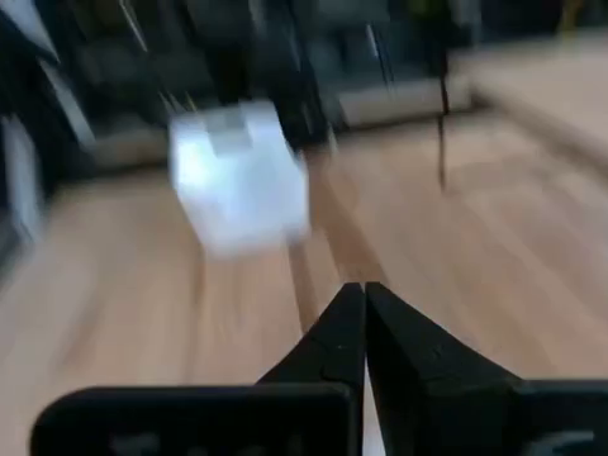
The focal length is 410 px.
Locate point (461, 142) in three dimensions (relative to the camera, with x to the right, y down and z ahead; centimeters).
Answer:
(23.6, -12.8, 60.0)

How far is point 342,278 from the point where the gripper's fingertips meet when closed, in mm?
291

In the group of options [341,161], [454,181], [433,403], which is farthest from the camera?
[341,161]

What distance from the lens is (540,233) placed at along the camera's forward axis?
1.345 feet

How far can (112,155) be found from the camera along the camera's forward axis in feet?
2.244

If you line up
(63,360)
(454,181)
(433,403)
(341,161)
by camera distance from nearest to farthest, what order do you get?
(433,403) < (63,360) < (454,181) < (341,161)

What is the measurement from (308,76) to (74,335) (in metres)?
0.441

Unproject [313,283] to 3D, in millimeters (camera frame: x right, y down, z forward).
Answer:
(10, 53, 398)

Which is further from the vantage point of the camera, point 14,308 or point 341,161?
point 341,161

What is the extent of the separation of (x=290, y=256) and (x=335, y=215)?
0.274 feet

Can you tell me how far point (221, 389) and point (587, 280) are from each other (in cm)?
41.0

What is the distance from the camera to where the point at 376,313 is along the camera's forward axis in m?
0.084

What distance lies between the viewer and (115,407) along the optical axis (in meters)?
0.035

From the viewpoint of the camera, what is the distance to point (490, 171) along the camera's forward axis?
0.523 m

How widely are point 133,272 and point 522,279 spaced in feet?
1.283

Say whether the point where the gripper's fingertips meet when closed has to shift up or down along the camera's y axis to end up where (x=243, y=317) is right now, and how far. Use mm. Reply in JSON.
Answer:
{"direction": "down", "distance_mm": 62}

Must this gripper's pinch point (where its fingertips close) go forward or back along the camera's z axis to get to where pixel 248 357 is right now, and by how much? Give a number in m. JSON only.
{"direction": "forward", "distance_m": 0.227}

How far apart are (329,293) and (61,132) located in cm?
50.0

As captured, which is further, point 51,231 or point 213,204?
point 51,231

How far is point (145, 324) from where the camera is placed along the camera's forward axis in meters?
0.381

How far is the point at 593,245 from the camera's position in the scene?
385mm

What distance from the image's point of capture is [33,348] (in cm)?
37.6

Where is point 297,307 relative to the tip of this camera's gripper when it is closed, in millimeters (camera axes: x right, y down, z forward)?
(-22, 53, 266)

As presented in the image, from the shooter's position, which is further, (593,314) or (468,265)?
(468,265)

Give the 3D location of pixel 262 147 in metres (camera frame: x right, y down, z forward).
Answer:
(-0.040, -0.080, 0.414)

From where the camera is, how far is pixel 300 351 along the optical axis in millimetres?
68

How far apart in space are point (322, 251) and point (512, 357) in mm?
206
